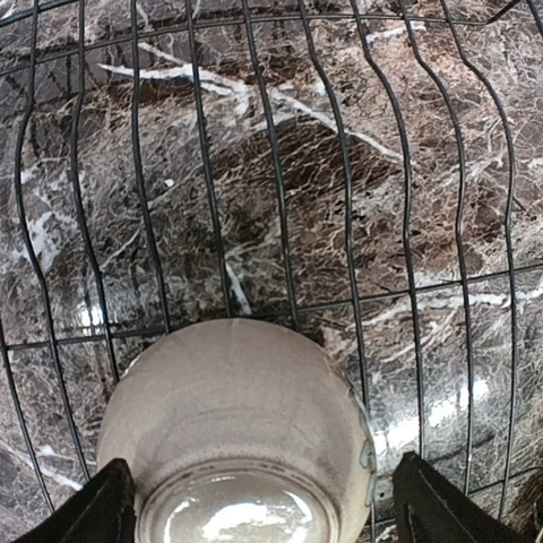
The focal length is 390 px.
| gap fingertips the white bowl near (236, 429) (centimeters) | 1.6 |
